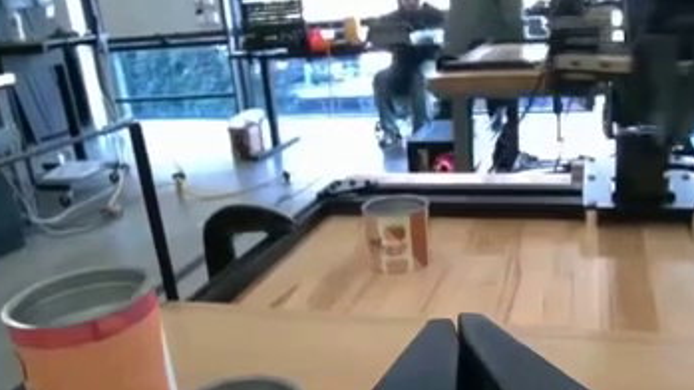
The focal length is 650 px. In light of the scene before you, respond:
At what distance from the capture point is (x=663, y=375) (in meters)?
0.322

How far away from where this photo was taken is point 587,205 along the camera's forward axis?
684mm

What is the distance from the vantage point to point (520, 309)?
0.514m

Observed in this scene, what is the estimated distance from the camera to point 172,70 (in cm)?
451.1

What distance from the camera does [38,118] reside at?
384.3cm

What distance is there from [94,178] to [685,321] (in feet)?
12.449

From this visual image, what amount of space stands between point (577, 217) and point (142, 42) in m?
4.103

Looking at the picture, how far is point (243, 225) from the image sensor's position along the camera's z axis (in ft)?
2.293

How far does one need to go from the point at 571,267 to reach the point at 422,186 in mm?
278

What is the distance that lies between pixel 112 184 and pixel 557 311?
12.151 feet

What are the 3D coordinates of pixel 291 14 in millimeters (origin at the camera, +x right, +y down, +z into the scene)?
(-320, -1059, 3913)

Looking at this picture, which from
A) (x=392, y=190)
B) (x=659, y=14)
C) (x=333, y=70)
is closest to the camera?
(x=659, y=14)

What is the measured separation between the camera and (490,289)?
556 millimetres

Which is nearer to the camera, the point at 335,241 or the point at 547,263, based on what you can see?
the point at 547,263

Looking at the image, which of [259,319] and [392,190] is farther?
[392,190]

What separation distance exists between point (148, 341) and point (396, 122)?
3.335 metres

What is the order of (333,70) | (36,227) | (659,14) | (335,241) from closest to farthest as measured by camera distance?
(659,14) < (335,241) < (36,227) < (333,70)

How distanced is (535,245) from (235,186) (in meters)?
2.978

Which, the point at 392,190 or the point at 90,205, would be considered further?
the point at 90,205

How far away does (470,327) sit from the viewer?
9.8 centimetres

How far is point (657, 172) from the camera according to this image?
2.197ft

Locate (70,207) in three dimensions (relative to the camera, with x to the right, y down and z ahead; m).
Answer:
(-1.541, 0.079, 3.722)

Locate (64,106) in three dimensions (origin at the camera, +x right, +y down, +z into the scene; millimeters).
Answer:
(-1667, -519, 3974)
